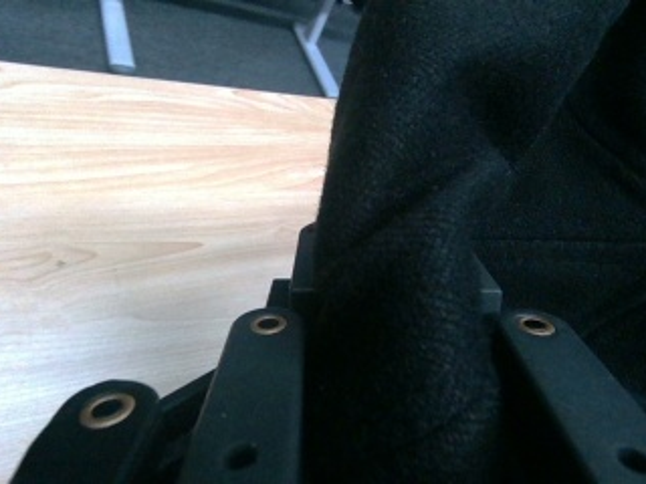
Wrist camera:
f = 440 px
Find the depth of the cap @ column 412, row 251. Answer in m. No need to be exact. About 0.07 m.
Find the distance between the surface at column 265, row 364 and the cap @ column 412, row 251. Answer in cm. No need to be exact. About 3 cm.
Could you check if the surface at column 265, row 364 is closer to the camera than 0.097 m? Yes.
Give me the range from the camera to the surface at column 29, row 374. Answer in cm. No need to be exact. About 24 cm.
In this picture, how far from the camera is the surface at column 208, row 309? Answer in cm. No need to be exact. About 31 cm.
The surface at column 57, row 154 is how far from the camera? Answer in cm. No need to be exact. About 33 cm.
